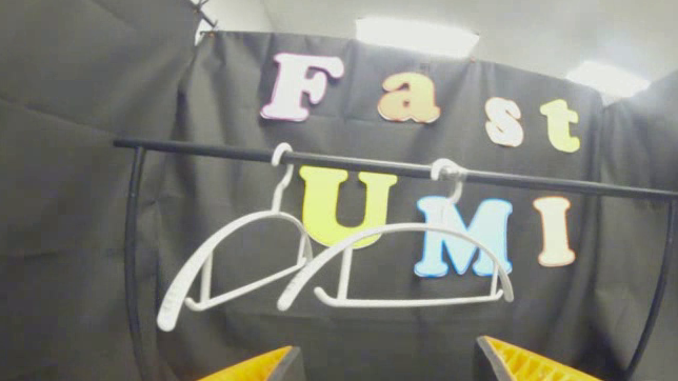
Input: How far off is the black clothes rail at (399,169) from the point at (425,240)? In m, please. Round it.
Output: 0.62
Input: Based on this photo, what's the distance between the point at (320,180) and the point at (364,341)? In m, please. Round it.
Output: 0.63
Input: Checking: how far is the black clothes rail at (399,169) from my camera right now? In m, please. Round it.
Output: 0.52
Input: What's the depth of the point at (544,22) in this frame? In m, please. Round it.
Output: 2.32
